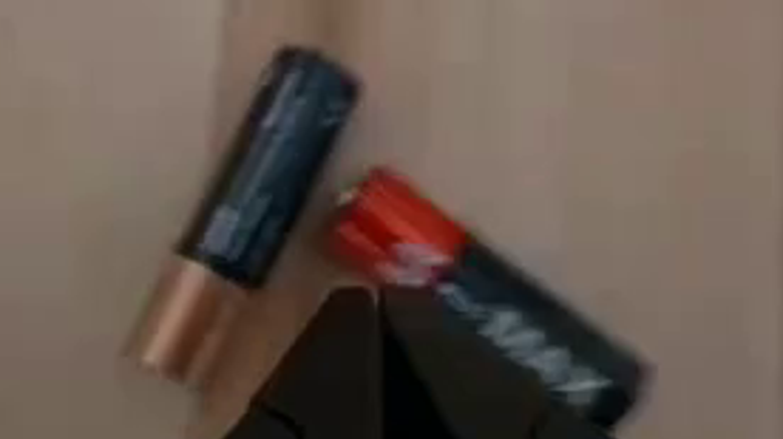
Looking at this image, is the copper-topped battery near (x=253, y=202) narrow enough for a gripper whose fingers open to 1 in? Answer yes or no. yes
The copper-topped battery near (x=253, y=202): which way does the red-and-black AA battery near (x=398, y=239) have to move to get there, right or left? left
